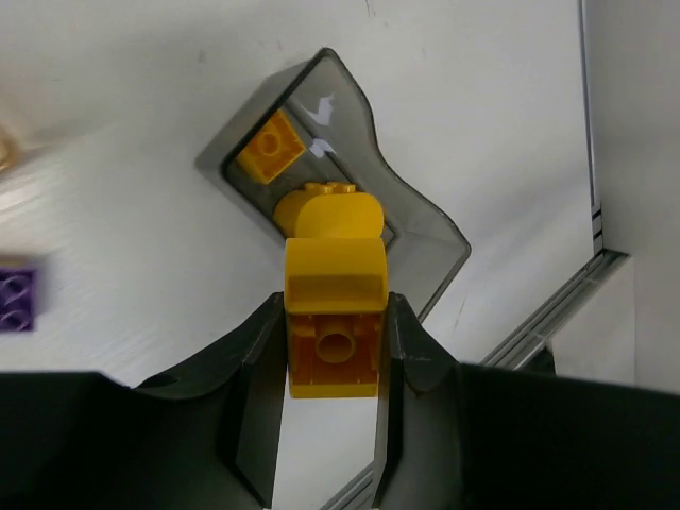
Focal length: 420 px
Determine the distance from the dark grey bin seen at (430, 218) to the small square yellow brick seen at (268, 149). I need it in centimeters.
14.9cm
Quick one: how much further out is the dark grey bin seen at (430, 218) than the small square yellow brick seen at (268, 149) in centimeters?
9.6cm
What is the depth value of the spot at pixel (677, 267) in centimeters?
51.0cm
